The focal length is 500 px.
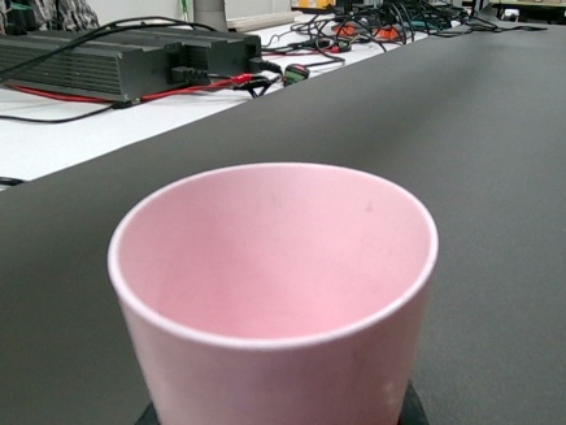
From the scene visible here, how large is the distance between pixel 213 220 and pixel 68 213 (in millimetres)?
222

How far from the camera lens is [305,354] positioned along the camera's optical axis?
0.261 feet

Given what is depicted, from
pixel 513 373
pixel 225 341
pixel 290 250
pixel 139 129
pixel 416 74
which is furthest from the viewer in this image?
pixel 416 74

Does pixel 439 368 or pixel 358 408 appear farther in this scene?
pixel 439 368

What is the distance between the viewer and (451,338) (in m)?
0.202

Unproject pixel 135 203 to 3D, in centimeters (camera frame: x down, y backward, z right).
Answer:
(-0.5, -33.6, -9.5)

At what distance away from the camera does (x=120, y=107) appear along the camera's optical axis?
1.949 ft

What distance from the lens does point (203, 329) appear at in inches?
5.56

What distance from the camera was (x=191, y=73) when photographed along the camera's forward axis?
2.120 feet

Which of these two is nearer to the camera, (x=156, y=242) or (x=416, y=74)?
(x=156, y=242)

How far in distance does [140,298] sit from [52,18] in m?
1.653

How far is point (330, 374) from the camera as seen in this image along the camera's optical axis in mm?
83

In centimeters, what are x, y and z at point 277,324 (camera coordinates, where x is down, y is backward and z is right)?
(3.5, -15.5, -0.2)

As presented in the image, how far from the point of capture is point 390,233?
0.426ft

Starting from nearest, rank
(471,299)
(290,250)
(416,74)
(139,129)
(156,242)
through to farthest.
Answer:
(156,242) < (290,250) < (471,299) < (139,129) < (416,74)

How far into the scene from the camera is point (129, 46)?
633mm

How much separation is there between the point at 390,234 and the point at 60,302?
0.170 meters

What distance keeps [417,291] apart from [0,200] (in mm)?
331

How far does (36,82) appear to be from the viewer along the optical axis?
2.121ft

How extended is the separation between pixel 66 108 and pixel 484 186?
1.531ft

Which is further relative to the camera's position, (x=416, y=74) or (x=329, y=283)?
(x=416, y=74)

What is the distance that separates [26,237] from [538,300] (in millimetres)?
275

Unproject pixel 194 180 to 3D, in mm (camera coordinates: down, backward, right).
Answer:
(-8, -127, -22)
